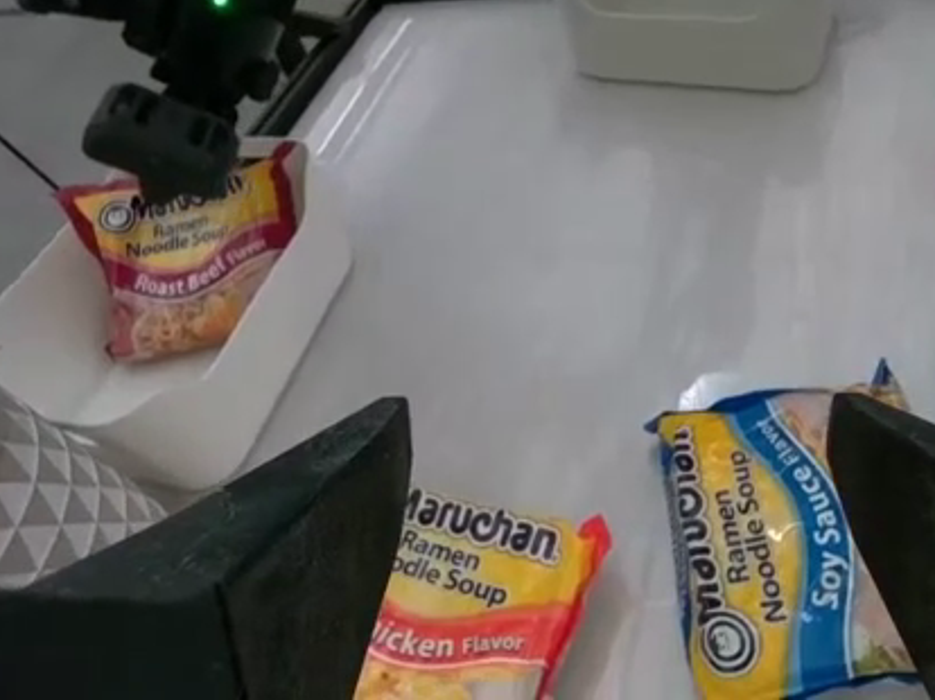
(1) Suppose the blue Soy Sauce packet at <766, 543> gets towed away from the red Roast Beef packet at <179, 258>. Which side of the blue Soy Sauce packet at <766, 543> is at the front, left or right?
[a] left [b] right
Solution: [b] right
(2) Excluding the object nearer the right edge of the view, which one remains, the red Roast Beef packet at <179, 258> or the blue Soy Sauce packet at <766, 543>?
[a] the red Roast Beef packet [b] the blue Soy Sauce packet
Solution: [a] the red Roast Beef packet
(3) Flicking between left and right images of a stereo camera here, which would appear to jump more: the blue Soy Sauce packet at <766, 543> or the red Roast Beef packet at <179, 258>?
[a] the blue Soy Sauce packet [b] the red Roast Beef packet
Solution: [a] the blue Soy Sauce packet
